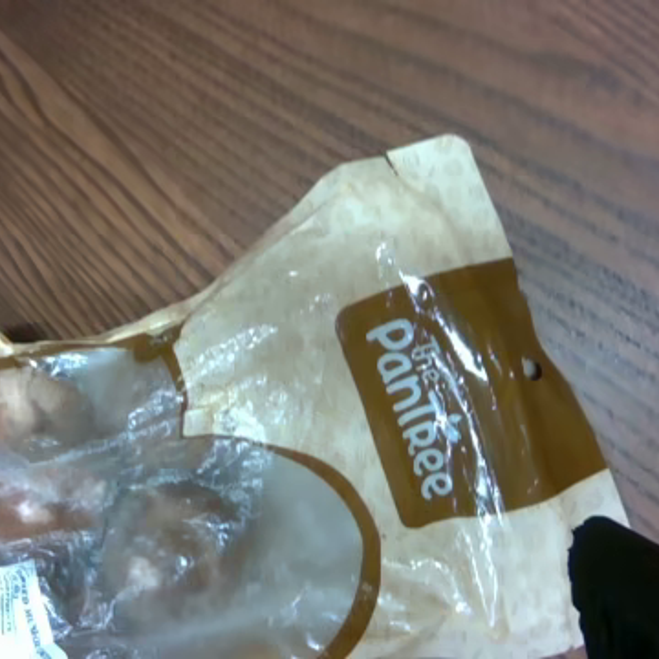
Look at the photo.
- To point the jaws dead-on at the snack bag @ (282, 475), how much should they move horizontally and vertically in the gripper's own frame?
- 2 millimeters left, then 36 millimeters down.
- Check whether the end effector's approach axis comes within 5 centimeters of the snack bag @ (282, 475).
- Yes
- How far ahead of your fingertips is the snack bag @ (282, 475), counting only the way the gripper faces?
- 62 millimeters forward.
